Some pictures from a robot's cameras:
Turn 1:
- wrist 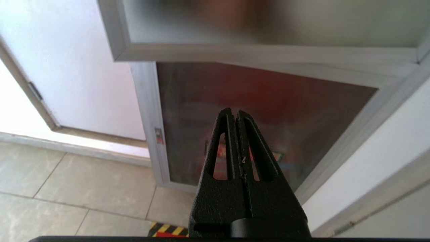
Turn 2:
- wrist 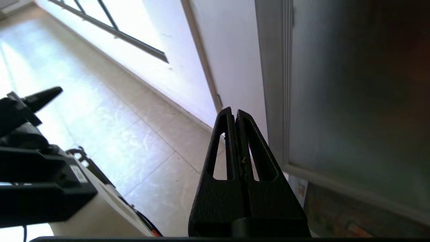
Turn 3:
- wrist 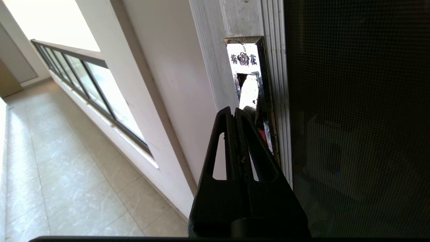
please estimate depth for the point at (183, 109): 69.5 cm
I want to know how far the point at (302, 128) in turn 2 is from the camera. 26.4 cm
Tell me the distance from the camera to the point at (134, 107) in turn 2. 208.5 cm
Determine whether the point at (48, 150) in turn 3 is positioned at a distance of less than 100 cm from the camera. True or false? False
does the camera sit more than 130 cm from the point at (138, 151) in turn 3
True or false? True
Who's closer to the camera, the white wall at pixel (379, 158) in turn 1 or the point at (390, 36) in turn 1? The point at (390, 36) in turn 1
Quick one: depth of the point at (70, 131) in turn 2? 208.5 cm
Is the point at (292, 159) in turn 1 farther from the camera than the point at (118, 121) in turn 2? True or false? False
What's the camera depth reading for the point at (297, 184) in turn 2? 74.0 cm
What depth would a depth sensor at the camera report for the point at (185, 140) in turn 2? 167.9 cm
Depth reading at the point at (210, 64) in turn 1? 50.2 cm
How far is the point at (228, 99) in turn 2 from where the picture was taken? 119.1 cm
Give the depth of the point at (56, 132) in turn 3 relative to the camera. 334.6 cm
